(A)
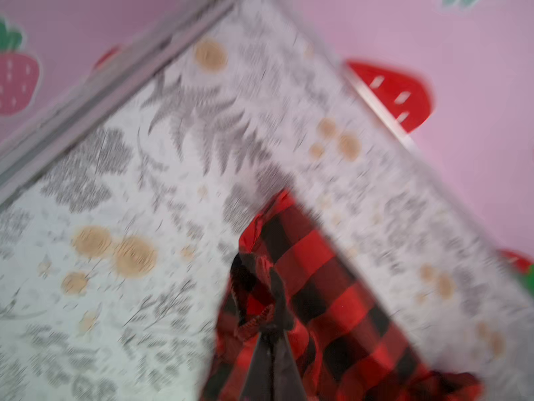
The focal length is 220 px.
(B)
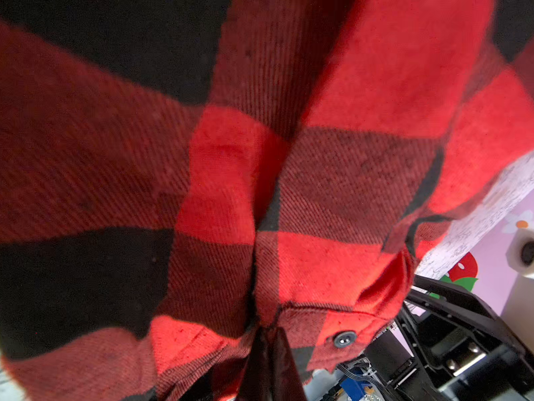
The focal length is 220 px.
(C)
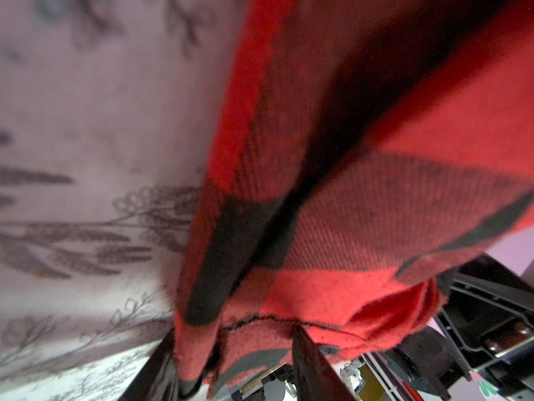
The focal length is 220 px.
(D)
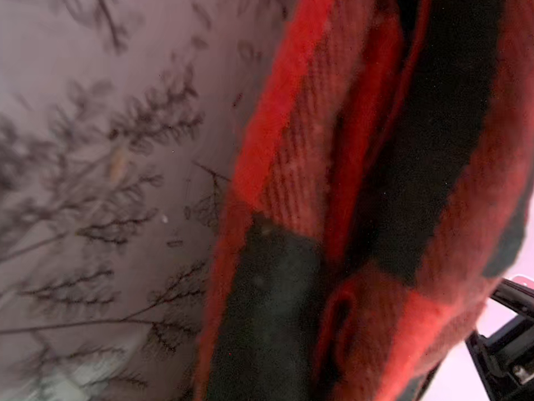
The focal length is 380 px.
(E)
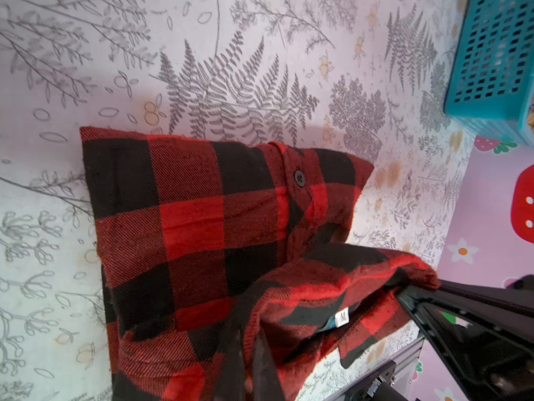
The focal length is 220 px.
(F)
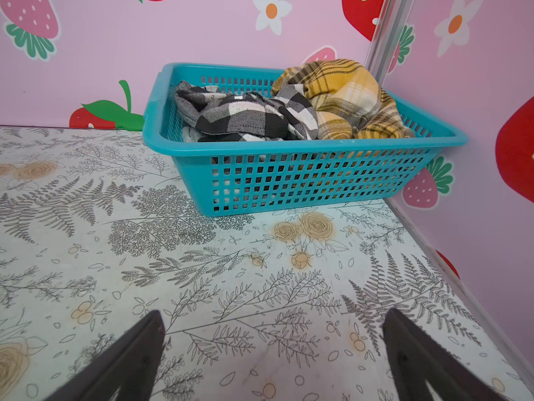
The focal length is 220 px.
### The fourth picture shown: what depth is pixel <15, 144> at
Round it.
Close to 0.05 metres.

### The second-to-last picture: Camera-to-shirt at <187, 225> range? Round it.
Looks like 0.13 metres.

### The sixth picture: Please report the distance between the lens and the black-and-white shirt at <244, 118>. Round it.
0.23 metres.

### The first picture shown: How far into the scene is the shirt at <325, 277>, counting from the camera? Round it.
Looks like 0.26 metres.

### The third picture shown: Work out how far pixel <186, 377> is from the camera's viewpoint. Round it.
Pixel <186, 377> sits about 0.08 metres away.

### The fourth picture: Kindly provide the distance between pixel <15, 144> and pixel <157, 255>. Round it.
Roughly 0.04 metres.

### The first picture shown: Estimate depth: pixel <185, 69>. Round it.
0.26 metres.

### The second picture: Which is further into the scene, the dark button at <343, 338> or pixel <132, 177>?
It's the dark button at <343, 338>.

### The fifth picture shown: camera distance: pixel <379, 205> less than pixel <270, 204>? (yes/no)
no

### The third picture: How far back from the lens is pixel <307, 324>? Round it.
The camera is 0.09 metres from pixel <307, 324>.

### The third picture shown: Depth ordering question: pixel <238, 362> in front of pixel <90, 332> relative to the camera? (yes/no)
no

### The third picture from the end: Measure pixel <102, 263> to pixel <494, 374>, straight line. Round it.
0.23 metres

